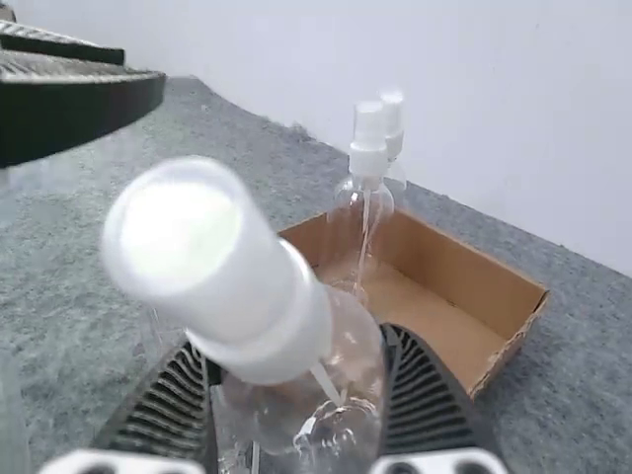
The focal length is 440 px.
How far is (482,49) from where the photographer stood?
423mm

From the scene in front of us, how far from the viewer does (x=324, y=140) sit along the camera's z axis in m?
0.586

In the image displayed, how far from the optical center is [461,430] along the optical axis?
0.272ft

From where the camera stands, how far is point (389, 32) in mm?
476

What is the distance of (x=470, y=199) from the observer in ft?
1.613

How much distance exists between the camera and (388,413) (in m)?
0.091

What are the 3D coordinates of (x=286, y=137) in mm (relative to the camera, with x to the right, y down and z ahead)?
(-52, -135, 602)

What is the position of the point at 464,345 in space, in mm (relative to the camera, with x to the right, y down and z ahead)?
(99, 76, 318)

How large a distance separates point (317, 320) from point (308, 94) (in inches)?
20.33

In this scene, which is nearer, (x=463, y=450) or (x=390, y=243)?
(x=463, y=450)

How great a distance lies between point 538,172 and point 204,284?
1.423 feet

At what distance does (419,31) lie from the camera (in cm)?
45.6

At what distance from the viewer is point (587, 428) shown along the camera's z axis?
0.274 metres

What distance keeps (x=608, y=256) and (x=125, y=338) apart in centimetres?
42.2

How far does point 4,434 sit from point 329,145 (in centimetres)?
45.9

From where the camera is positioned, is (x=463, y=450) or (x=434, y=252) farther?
(x=434, y=252)

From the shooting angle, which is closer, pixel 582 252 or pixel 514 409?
pixel 514 409

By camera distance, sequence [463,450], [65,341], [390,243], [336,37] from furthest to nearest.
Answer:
[336,37] → [390,243] → [65,341] → [463,450]

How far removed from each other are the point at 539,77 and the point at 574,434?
29.5cm

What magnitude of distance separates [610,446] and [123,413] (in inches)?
11.40

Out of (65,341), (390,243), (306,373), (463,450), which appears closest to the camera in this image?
(463,450)

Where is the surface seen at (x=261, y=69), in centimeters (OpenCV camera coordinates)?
(-8.8, -23.1, 61.1)

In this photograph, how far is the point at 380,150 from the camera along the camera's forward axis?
271 millimetres
